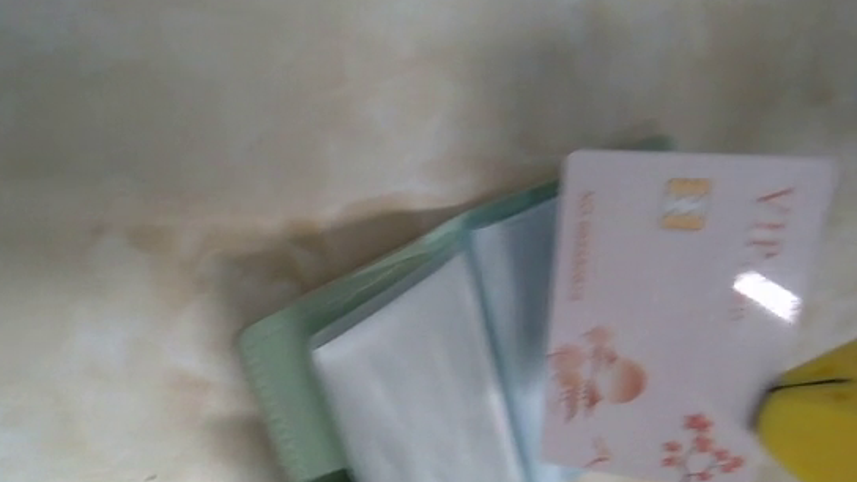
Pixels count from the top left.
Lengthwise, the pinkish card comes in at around 83 mm.
